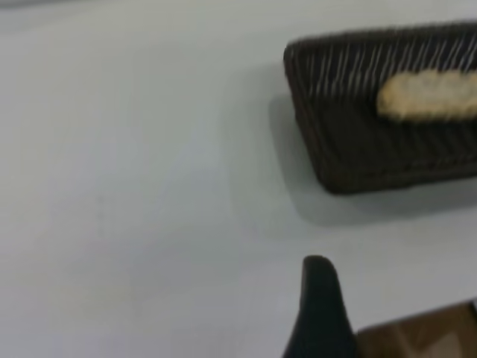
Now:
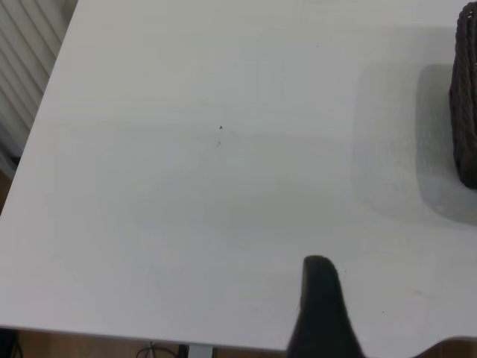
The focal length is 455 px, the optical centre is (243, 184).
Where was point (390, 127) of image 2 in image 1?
[255, 158]
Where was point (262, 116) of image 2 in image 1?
[138, 177]
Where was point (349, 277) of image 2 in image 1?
[255, 304]
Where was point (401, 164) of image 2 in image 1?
[273, 189]
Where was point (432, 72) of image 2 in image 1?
[278, 103]
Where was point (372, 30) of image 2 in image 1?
[217, 76]
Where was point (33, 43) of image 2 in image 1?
out of view
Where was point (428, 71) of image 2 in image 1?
[274, 102]
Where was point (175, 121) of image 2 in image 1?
[50, 203]
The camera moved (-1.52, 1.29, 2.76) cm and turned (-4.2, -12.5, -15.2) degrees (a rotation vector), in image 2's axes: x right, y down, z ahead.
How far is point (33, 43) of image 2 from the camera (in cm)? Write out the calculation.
In image 1: out of view, so can't triangulate
Depth ~ 83.8 cm
